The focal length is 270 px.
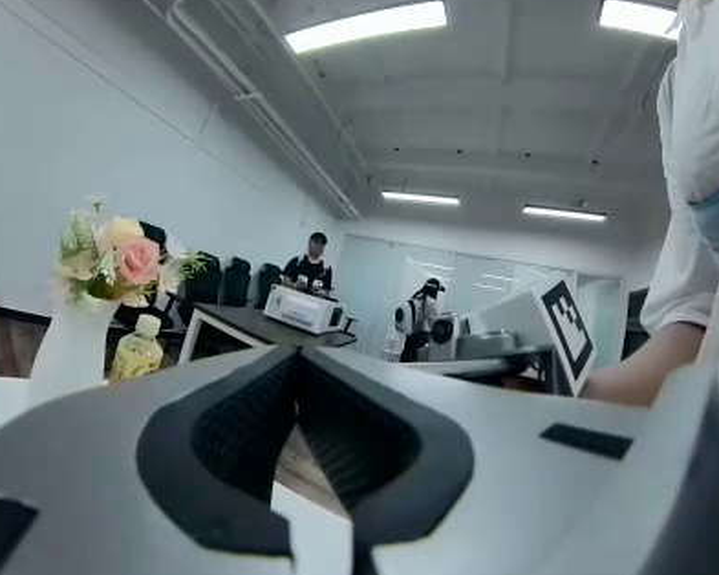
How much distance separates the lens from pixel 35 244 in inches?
45.89

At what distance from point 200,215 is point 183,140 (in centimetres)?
82.8

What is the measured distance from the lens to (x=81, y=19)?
0.742 m

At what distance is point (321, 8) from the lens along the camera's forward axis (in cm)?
176.0

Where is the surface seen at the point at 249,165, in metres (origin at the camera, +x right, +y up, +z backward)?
(-1.340, 1.490, -3.010)

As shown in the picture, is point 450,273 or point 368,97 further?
point 450,273

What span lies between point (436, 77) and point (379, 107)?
97.2 cm

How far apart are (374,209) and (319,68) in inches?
121.85

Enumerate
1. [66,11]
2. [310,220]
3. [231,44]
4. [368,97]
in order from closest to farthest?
[66,11], [231,44], [368,97], [310,220]

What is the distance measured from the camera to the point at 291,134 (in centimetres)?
277.9

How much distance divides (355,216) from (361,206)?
16.50 inches

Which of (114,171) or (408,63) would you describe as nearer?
(114,171)

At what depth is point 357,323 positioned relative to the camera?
17.246 ft

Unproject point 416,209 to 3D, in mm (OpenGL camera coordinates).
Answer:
(1134, 1461, -5295)

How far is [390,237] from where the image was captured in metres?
5.357

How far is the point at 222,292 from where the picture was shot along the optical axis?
305.2 centimetres

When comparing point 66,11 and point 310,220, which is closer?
point 66,11

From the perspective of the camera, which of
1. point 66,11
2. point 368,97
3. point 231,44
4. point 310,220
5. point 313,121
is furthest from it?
point 310,220

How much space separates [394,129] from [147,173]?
137.20 inches

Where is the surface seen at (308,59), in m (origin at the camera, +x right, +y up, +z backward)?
(-0.506, 2.737, -2.588)

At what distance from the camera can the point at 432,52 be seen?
227.9cm

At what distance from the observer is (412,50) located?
229.7 centimetres

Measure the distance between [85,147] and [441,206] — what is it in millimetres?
5387
